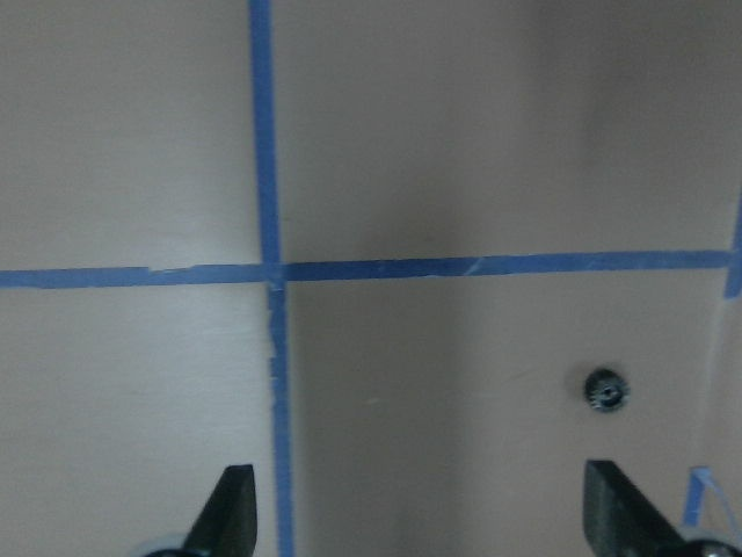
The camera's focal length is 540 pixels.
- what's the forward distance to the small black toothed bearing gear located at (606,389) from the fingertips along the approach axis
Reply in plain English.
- It's 13.7 centimeters.
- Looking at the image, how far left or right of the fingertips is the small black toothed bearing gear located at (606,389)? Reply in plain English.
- Around 11.5 centimeters right.
